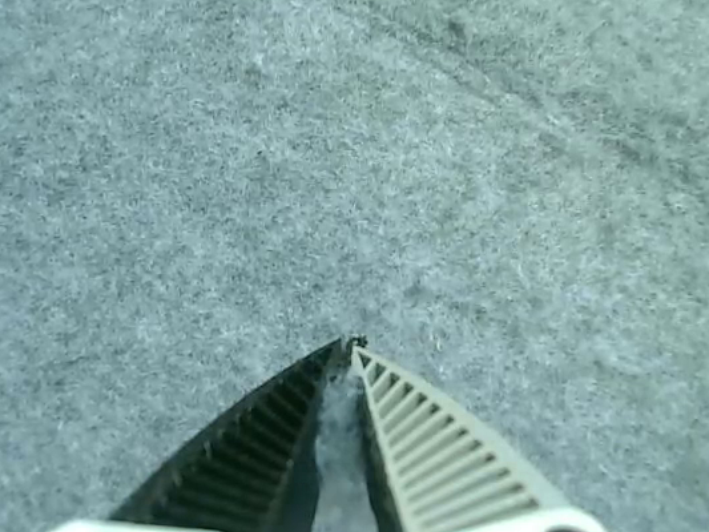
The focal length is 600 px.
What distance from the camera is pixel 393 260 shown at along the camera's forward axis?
0.552 feet

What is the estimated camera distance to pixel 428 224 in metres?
0.169

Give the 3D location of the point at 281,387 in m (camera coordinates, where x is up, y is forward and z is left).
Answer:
(-0.024, 0.119, 0.014)

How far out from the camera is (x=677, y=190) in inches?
6.52

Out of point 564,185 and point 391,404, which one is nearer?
point 391,404

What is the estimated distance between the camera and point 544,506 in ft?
0.270

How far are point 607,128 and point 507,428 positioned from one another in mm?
89

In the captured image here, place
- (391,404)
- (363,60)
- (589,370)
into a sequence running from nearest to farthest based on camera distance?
1. (391,404)
2. (589,370)
3. (363,60)

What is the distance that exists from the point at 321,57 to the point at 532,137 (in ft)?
0.220

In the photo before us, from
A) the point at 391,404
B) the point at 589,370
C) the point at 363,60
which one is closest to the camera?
the point at 391,404

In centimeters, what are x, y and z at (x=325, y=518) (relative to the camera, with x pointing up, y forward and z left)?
(-6.5, 15.5, 0.8)

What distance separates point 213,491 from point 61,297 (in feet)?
0.356

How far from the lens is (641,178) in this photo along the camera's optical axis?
0.167 m

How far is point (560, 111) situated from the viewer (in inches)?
6.78

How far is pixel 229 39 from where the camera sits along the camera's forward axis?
185mm

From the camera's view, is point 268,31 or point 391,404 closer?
point 391,404

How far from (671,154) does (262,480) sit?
143mm

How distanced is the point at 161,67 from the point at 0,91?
0.051 meters

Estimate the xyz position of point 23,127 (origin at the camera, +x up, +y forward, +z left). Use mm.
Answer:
(42, 185, 100)

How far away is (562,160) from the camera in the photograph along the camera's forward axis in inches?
6.68

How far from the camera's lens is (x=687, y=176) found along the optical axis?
16.6 centimetres

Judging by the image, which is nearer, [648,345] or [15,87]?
[648,345]

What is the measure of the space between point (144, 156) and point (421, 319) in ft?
0.310
